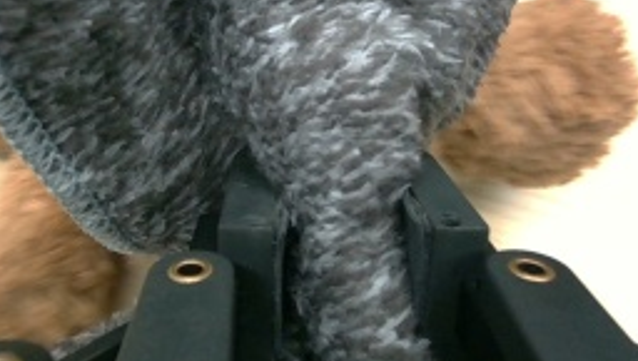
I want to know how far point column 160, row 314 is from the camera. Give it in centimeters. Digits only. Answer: 6
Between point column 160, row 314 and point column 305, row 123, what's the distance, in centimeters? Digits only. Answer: 3
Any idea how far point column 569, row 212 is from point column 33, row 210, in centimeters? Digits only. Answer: 24
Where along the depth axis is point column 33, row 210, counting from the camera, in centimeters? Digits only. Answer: 20
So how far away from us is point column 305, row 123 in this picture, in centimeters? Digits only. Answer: 8
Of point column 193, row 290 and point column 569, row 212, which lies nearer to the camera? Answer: point column 193, row 290
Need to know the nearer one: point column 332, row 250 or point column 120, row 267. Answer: point column 332, row 250
